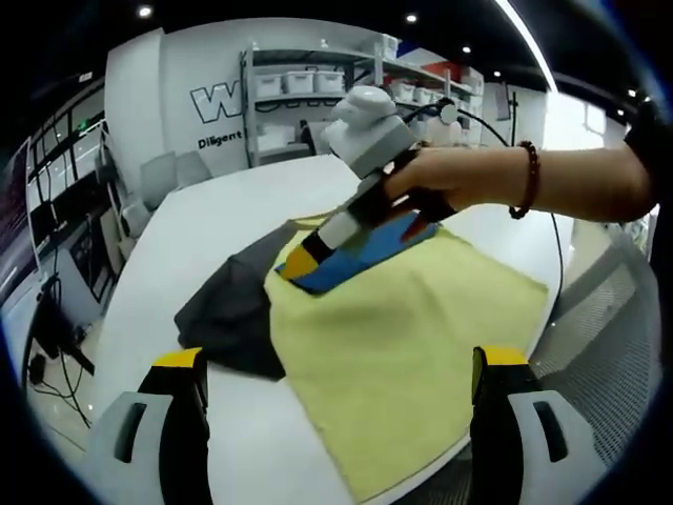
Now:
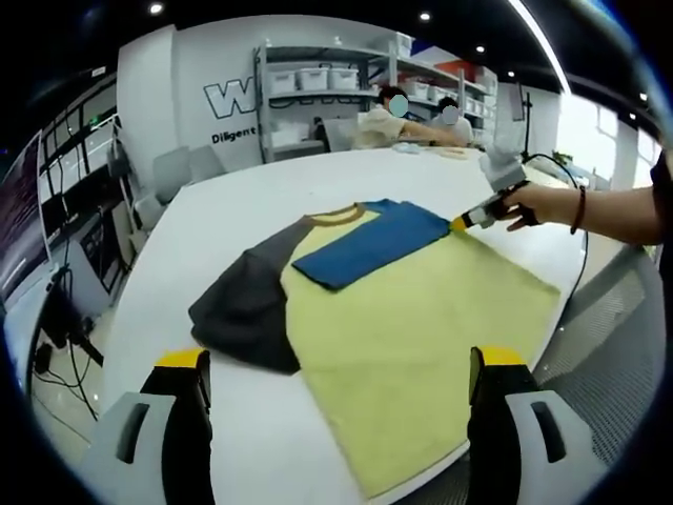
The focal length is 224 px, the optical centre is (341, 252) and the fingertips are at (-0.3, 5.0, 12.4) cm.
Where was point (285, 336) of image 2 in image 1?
[270, 342]
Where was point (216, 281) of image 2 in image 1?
[201, 288]
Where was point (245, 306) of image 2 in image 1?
[230, 313]
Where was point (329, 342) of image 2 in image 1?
[314, 347]
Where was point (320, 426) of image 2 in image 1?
[308, 432]
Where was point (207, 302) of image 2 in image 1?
[193, 309]
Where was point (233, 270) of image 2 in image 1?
[218, 277]
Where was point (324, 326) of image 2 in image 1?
[308, 331]
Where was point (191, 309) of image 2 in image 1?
[177, 317]
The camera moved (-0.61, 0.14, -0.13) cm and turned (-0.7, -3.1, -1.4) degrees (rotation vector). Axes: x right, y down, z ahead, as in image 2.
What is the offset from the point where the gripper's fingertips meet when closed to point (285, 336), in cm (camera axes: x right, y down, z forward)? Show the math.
Match in image 1: (270, 342)
Lens distortion: small
Corrected for the turn = (270, 342) rotated by (0.7, 3.1, 1.4) degrees = (281, 336)
Parallax in x = 281 − 285 = -4 px, too small to triangulate
Estimated depth ≈ 21.7 cm
Right of the camera ≈ -5.8 cm
Down from the camera ≈ 8.7 cm
From the fingertips = (right, down, depth) − fingertips = (-5.8, 8.7, 21.7) − (-0.3, 5.0, 12.4) = (-5.5, 3.7, 9.3) cm
Is that point where the fingertips would close? no
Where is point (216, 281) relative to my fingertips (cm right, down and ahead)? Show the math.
Match in image 1: (201, 288)
Lens distortion: too large to triangulate
Estimated depth ≈ 27.0 cm
Right of the camera ≈ -17.2 cm
Down from the camera ≈ 3.9 cm
From the fingertips = (right, down, depth) − fingertips = (-17.2, 3.9, 27.0) − (-0.3, 5.0, 12.4) = (-16.9, -1.1, 14.6) cm
Is that point where the fingertips would close? no
